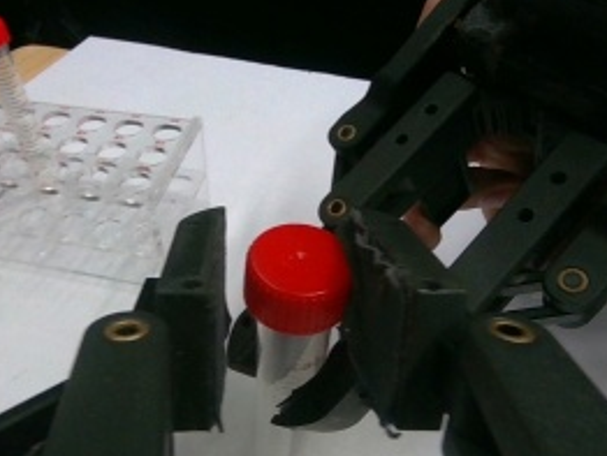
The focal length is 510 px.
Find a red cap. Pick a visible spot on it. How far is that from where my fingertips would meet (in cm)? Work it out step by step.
Where the fingertips would meet: pixel (284, 267), depth ≈ 11.4 cm
Red cap: pixel (297, 271), depth ≈ 9.7 cm
Forward = object depth − fingertip depth = 9.7 − 11.4 = -1.7 cm
Right of the fingertips ≈ 0.1 cm
Down from the fingertips ≈ 0.0 cm
Total distance = √(forward² + right² + down²) = √((-1.7)² + 0.1² + 0.0²) = 1.7 cm
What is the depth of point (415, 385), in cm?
7.4
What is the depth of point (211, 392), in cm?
7.8
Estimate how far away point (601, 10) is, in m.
0.100
